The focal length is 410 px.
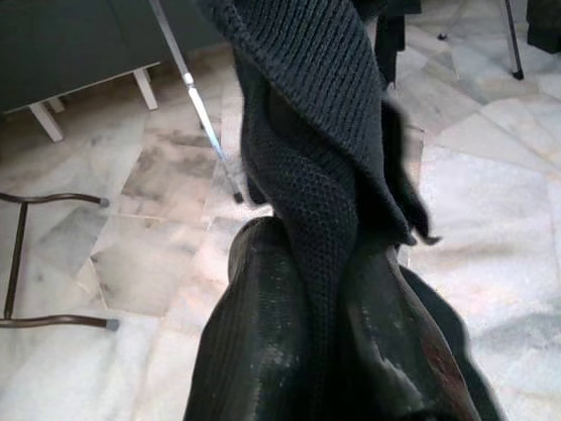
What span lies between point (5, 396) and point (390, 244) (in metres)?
1.09

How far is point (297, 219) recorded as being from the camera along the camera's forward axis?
67 mm

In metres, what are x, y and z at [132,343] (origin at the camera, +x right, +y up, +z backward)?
(-0.334, -0.301, -0.923)

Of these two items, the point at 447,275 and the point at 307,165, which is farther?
the point at 447,275

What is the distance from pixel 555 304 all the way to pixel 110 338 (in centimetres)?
96.5

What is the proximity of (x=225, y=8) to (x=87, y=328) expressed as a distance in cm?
105.4

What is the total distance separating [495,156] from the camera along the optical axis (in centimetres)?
114.1

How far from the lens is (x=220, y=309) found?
2.50 inches

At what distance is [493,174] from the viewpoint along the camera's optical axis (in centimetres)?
110.1

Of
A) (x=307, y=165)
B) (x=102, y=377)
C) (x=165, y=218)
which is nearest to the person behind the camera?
(x=307, y=165)

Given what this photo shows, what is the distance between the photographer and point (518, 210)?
1007 mm

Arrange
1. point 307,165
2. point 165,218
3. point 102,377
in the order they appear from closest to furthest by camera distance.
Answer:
point 307,165 → point 102,377 → point 165,218

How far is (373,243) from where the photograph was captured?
7.1cm

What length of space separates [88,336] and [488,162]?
3.695 feet

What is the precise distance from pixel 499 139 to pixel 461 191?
24.9cm

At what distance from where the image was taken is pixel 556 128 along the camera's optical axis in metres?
1.19

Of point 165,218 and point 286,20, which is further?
point 165,218

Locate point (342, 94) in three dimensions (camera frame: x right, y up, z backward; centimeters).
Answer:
(1.0, 1.9, -6.8)

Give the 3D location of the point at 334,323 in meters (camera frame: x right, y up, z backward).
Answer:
(0.008, -0.018, -0.064)

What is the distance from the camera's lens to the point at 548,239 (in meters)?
0.94

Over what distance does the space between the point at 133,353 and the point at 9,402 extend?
10.72 inches

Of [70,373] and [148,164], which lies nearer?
[70,373]

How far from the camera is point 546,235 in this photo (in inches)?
37.43
